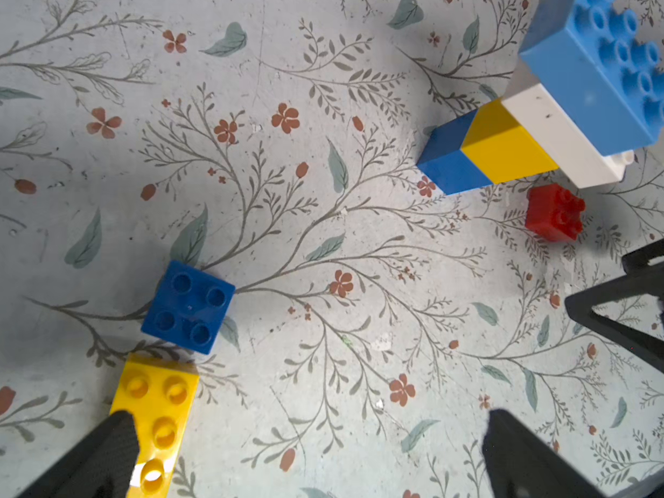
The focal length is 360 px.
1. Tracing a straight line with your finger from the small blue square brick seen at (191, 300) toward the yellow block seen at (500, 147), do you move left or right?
Right.
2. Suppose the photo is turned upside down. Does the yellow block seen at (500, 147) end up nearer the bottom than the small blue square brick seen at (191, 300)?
Yes.
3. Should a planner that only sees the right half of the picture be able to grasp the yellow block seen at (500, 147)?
Yes.
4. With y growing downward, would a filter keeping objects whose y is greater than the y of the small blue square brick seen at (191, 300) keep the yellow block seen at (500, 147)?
No.
